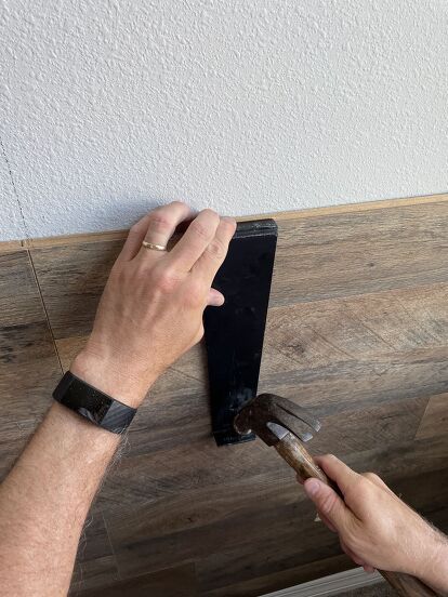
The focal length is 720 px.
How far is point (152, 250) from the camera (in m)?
0.660
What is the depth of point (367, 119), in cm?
68.3
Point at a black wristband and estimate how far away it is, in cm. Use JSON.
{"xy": [93, 405], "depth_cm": 66.8}
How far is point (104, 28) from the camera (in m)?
0.580
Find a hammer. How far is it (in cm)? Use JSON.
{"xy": [290, 448], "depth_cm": 77.7}
